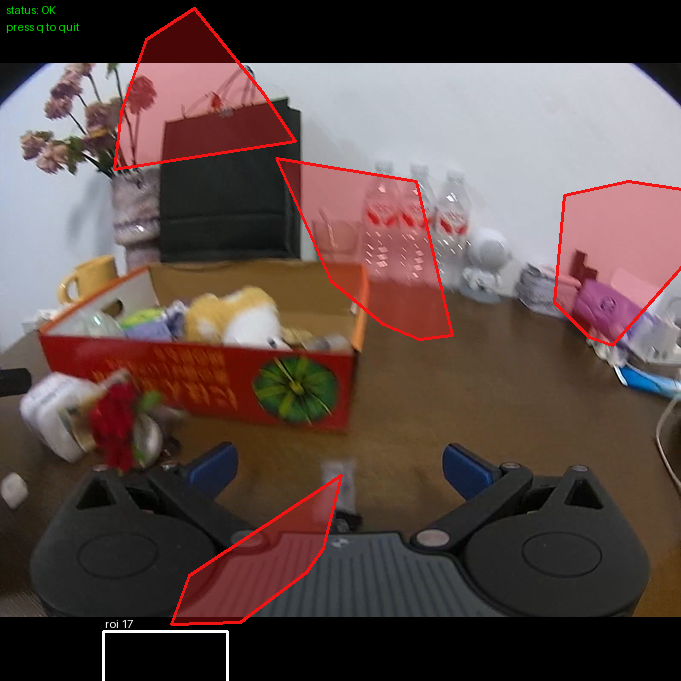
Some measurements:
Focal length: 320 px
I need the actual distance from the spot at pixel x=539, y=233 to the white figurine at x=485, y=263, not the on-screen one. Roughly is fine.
17 cm.
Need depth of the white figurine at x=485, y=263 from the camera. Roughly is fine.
51 cm.
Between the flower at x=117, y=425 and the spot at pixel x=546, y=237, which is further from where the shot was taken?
The spot at pixel x=546, y=237.
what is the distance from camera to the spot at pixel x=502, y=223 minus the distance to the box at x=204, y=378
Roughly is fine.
30 cm.
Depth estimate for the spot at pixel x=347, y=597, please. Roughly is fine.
4 cm.
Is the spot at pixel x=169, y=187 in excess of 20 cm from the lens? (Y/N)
Y.
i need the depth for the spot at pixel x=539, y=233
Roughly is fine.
51 cm.
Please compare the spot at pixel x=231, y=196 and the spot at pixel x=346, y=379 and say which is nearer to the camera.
The spot at pixel x=346, y=379.
